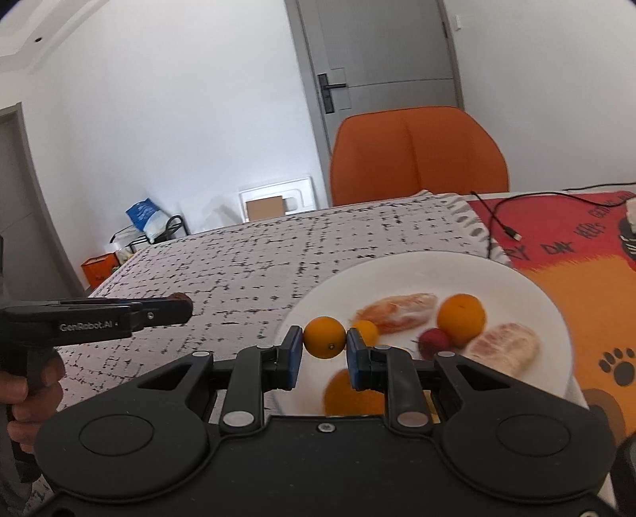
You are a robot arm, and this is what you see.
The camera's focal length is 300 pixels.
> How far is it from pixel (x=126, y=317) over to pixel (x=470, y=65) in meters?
1.67 m.
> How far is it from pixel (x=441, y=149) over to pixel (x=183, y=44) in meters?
1.69 m.
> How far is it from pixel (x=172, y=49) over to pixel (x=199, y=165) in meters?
0.83 m.
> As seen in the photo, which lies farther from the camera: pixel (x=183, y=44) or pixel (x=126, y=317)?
Pixel (x=183, y=44).
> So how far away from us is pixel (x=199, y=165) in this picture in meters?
1.71 m.
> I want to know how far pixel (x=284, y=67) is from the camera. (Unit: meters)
1.39 m.
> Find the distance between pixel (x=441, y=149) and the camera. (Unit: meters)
0.71 m.
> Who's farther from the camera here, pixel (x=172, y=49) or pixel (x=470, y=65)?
Pixel (x=172, y=49).
